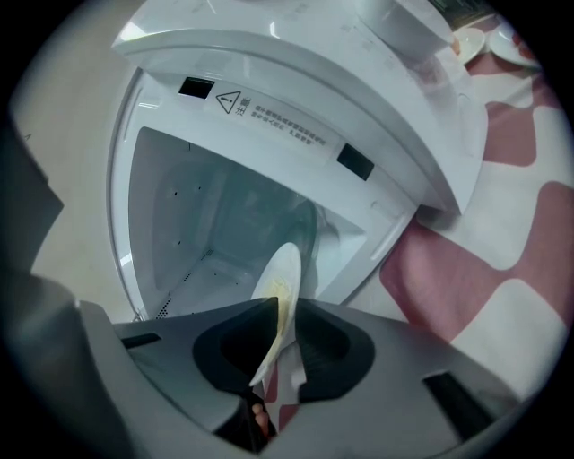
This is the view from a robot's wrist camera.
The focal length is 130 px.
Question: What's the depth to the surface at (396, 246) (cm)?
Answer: 10 cm

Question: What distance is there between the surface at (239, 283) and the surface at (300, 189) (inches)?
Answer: 14 in

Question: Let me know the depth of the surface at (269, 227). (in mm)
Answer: 349 mm

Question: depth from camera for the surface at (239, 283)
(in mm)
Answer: 346 mm

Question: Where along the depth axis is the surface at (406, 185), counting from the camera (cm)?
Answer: 7 cm

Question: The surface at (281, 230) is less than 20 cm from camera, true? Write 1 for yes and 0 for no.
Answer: 0

